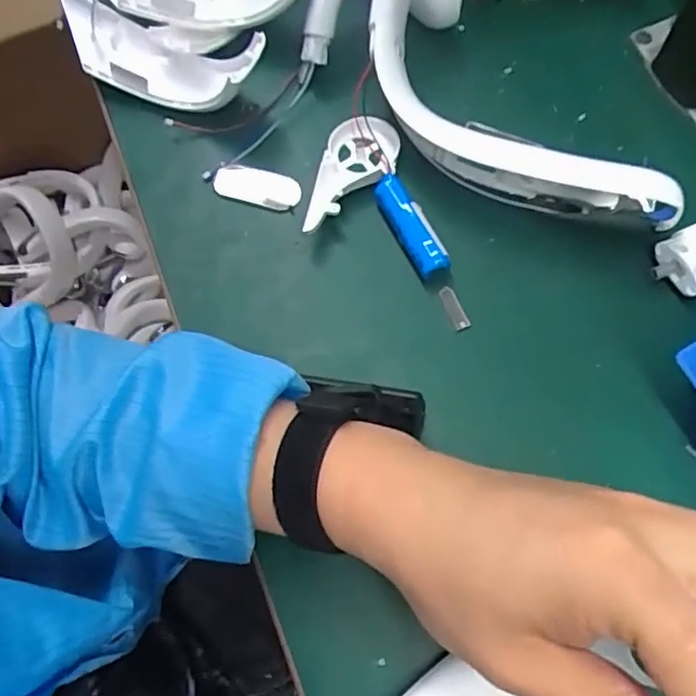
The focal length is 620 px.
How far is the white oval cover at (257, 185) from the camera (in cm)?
41.8
